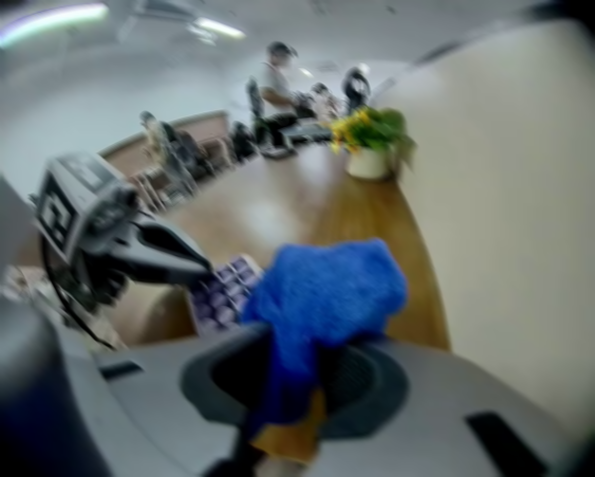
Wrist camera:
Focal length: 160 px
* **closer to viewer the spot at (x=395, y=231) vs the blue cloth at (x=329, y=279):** The blue cloth at (x=329, y=279).
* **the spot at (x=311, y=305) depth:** 89 millimetres.
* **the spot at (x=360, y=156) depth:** 354 millimetres.
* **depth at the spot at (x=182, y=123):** 2788 millimetres.
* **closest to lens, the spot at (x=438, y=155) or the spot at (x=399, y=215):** The spot at (x=438, y=155).
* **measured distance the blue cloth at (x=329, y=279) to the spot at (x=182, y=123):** 4687 millimetres.
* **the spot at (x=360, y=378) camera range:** 59 millimetres.
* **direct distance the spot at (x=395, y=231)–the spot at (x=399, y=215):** 53 millimetres.
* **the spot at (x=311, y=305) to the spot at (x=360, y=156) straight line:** 386 millimetres.
